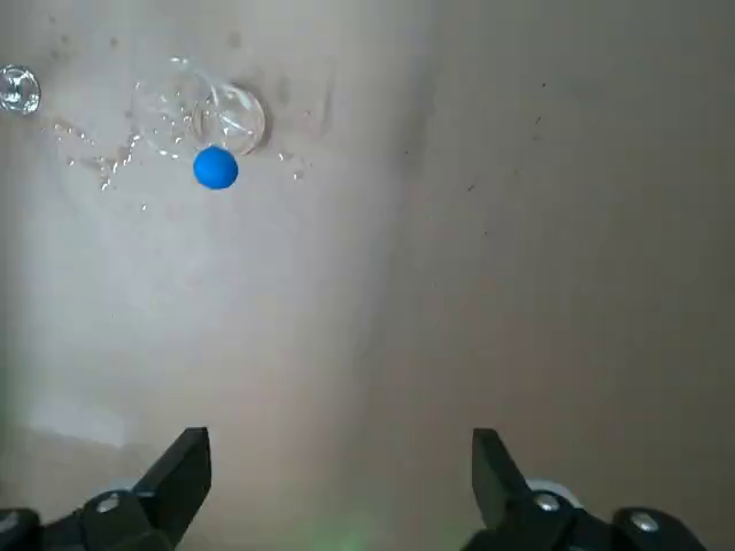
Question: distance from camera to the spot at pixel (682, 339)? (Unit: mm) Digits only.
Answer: 510

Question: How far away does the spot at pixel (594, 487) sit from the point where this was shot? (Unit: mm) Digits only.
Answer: 567

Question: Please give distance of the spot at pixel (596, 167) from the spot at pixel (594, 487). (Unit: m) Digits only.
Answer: 0.402

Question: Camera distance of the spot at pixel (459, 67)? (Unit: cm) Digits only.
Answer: 48.9

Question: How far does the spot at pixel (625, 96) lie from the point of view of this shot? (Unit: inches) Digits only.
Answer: 18.4

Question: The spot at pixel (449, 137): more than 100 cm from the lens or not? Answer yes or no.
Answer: No

